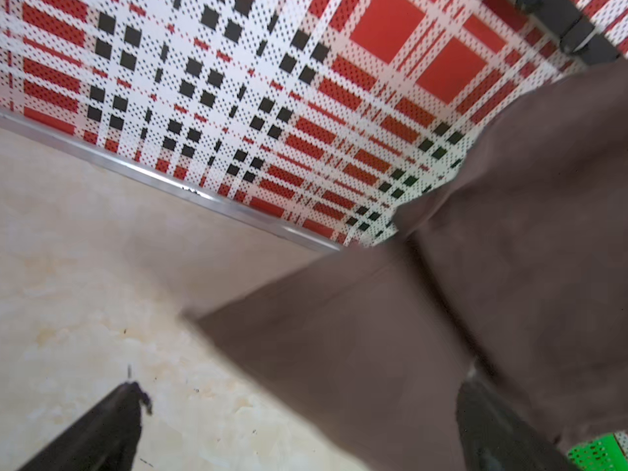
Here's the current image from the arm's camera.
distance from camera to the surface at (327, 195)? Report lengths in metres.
0.625 metres
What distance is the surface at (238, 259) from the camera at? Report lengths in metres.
0.505 metres
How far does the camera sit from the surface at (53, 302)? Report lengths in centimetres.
33.6 centimetres
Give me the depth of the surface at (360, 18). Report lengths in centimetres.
40.5 centimetres
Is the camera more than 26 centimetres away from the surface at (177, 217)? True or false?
True
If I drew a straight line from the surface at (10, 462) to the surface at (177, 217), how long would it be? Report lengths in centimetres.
29.9 centimetres
